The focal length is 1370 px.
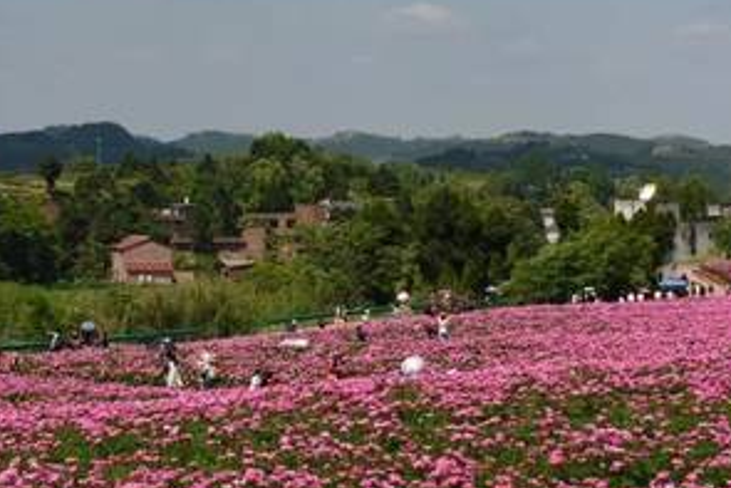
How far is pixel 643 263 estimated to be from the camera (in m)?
75.7

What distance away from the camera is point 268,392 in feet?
80.3

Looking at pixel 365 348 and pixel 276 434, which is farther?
pixel 365 348

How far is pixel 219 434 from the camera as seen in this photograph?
20812 mm

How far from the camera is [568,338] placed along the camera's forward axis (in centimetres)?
3820

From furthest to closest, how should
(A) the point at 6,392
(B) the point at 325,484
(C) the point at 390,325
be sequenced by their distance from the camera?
(C) the point at 390,325
(A) the point at 6,392
(B) the point at 325,484

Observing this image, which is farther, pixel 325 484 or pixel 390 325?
pixel 390 325

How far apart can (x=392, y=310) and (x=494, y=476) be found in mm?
45756

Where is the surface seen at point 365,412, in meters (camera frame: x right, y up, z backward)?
(-0.02, -2.67, -21.99)

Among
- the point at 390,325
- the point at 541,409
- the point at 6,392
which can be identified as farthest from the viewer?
the point at 390,325

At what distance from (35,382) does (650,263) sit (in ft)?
174

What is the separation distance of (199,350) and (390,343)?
5925mm

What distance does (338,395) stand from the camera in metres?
23.3

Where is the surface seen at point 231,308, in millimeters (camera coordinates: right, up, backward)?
(-5703, -2759, -58211)

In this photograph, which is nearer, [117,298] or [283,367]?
[283,367]

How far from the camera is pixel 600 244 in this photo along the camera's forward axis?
71.1m

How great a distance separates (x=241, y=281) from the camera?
2912 inches

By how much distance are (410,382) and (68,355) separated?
18027 millimetres

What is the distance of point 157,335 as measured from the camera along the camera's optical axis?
53164 mm

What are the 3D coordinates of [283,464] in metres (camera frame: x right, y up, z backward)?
(-1.15, -3.06, -19.15)

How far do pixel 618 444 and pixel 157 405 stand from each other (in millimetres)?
8285

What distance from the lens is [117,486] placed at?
1760 cm

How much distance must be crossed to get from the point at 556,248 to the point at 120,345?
32.3 metres
